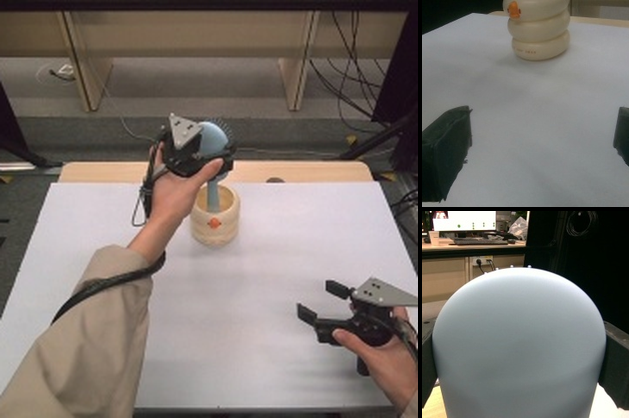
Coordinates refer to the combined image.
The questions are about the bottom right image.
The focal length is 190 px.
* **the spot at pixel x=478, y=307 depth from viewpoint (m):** 0.071
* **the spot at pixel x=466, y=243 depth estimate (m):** 1.423
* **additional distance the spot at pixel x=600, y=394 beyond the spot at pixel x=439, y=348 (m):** 0.311
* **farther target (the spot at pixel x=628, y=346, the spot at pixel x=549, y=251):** spot at pixel x=549, y=251
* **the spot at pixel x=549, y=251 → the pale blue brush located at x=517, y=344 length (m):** 1.287
